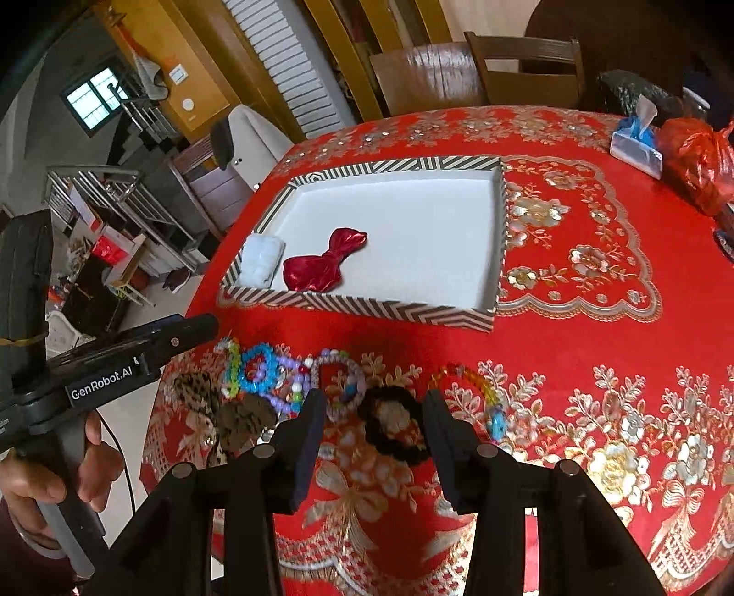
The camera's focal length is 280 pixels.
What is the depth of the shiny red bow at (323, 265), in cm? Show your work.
True size ≈ 10.2 cm
Edge pixels: (287, 287), (367, 239)
Apparent size = √((367 − 287)² + (287 − 239)²) = 93 px
Depth = focal length × true size ÷ apparent size = 280 × 10.2 ÷ 93 = 30.7 cm
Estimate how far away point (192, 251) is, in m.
1.899
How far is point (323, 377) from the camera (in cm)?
25.9
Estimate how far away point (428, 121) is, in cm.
45.8
